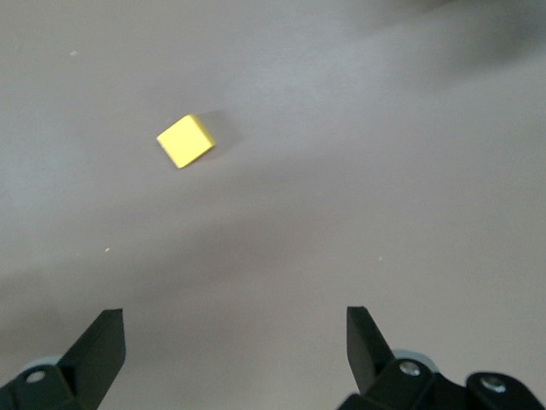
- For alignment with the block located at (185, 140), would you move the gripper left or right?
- left
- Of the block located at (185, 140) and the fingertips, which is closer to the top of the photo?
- the block located at (185, 140)
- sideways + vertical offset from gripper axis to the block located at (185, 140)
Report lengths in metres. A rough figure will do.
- left: 0.08 m / up: 0.07 m
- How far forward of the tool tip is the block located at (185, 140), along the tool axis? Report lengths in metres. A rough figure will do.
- around 0.32 m
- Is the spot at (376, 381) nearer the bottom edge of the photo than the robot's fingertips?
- yes
